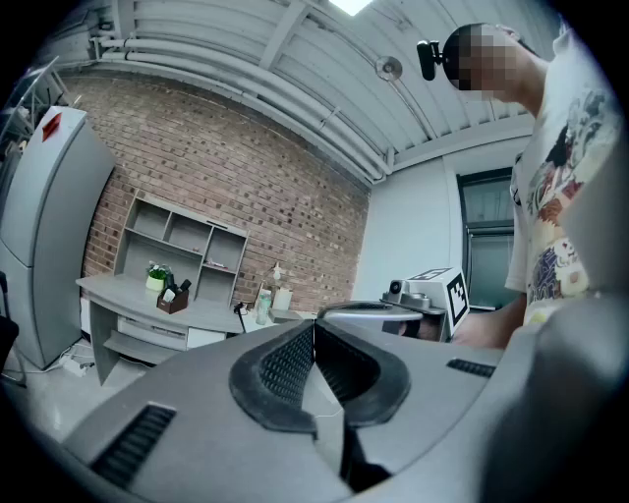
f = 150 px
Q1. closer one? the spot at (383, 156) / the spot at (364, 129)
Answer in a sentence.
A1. Between the spot at (383, 156) and the spot at (364, 129), the lens is nearest to the spot at (364, 129).

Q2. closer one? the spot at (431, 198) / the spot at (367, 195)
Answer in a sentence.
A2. Between the spot at (431, 198) and the spot at (367, 195), the lens is nearest to the spot at (431, 198).

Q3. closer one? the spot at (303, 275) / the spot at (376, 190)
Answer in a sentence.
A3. Between the spot at (303, 275) and the spot at (376, 190), the lens is nearest to the spot at (303, 275).

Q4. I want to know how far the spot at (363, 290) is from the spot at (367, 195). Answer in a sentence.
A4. The straight-line distance between the spot at (363, 290) and the spot at (367, 195) is 1.35 meters.

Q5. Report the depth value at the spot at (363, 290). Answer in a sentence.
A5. Judging by eye, the spot at (363, 290) is 1.74 meters from the camera.

